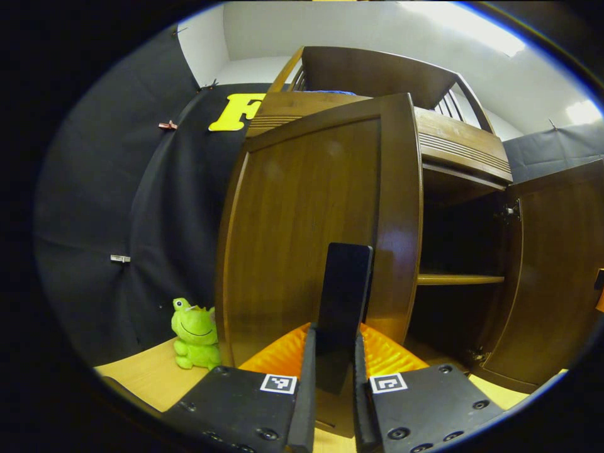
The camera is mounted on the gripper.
Let me know the depth of the green frog plush at (194,333). Use a full sentence. Answer: The estimated depth of the green frog plush at (194,333) from the camera is 0.358 m.
distance from camera to pixel (218,218)? Use a full sentence. Answer: From where the picture was taken, pixel (218,218) is about 0.775 m away.
closest to cam between pixel (351,217) and pixel (170,200)? Use a full sentence. Answer: Measured from the camera, the closer of pixel (351,217) and pixel (170,200) is pixel (351,217).
need distance the green frog plush at (194,333) to pixel (329,270)
Use a full sentence. Answer: The Euclidean distance from the green frog plush at (194,333) to pixel (329,270) measures 0.436 m.
What's the depth to pixel (301,103)? Use a full sentence. Answer: In this image, the depth of pixel (301,103) is roughly 0.341 m.
So how far away from us is pixel (392,362) in this picture? Use a full sentence. Answer: Looking through the camera, pixel (392,362) is about 0.073 m away.
For this image, determine the depth of pixel (329,270). Use a full sentence. Answer: The estimated depth of pixel (329,270) from the camera is 0.129 m.
Need depth of pixel (395,297) from the camera. Use a full sentence. Answer: Pixel (395,297) sits 0.120 m from the camera.
